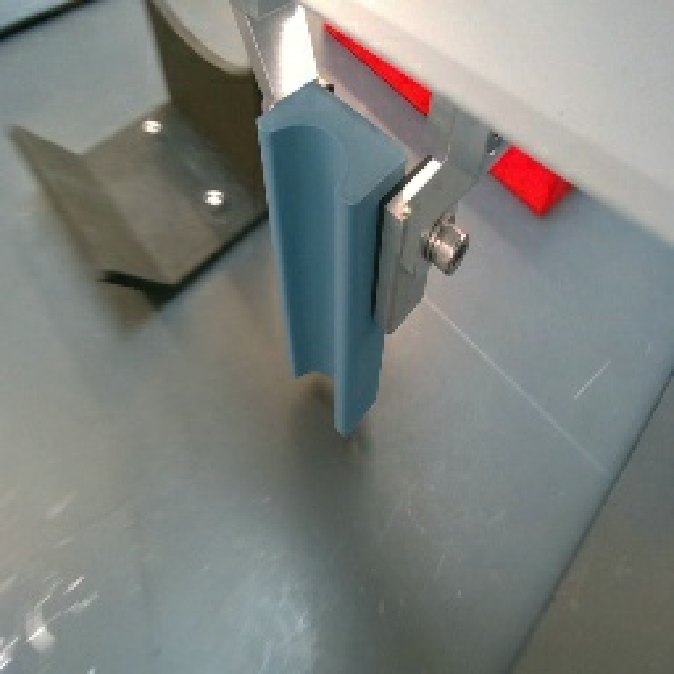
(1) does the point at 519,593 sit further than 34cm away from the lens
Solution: no
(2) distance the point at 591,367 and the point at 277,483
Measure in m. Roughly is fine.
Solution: 0.17m
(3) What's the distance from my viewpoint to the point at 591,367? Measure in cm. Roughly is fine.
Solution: 21cm
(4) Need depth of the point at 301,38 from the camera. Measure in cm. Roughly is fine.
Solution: 13cm
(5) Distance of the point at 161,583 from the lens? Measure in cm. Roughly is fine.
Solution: 17cm
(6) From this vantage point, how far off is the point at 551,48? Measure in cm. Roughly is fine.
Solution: 6cm
